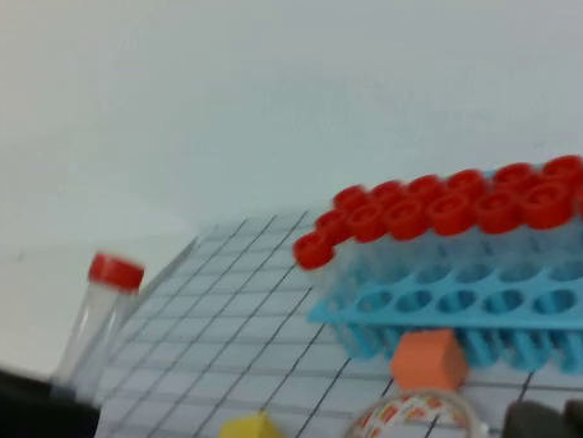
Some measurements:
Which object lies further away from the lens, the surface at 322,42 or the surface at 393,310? the surface at 322,42
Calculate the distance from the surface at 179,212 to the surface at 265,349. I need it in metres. 0.406m
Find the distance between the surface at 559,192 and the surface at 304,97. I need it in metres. 0.387m
